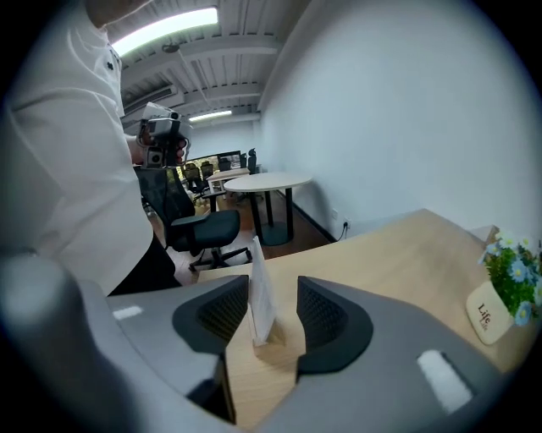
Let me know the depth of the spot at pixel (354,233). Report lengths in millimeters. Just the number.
1052
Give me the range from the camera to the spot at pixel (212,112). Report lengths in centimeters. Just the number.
387.6
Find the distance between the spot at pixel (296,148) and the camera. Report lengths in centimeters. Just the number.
184.8
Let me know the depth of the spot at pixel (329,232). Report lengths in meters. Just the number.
1.461
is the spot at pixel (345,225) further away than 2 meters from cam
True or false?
False.
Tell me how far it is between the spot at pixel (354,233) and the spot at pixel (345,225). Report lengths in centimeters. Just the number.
11.9
